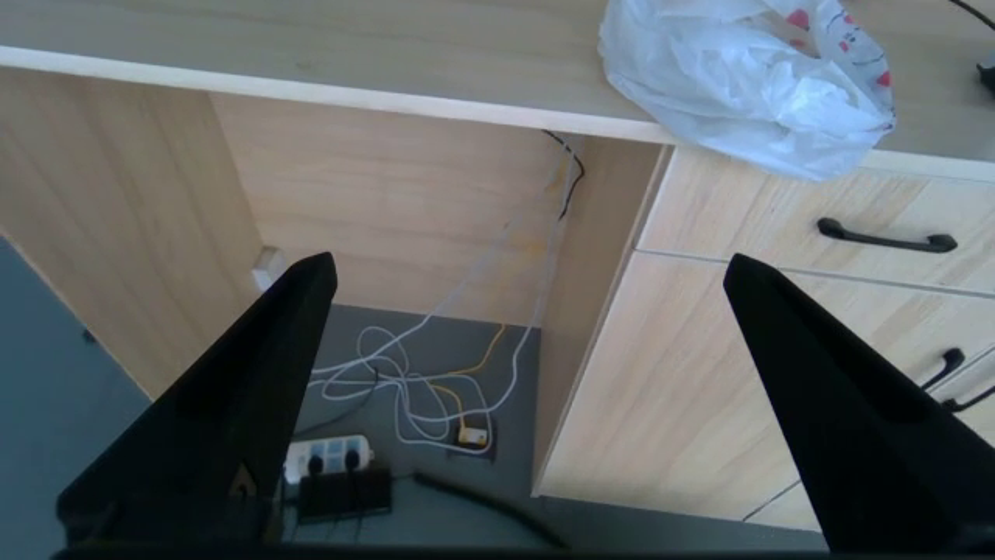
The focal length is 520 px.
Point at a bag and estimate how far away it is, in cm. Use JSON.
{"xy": [753, 78], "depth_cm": 36.2}
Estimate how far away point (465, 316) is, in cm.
140.8
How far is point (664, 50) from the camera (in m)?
0.395
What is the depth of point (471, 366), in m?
1.332
